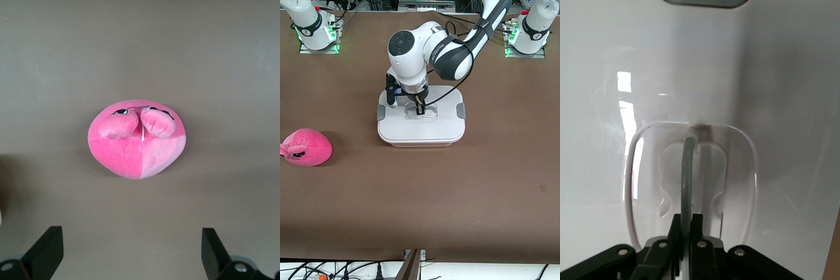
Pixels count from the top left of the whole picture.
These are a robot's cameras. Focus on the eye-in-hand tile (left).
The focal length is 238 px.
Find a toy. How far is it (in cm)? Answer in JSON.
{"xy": [137, 143], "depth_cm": 37.6}
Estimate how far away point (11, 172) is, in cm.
53.3
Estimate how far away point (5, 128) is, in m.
0.513
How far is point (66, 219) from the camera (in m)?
0.560
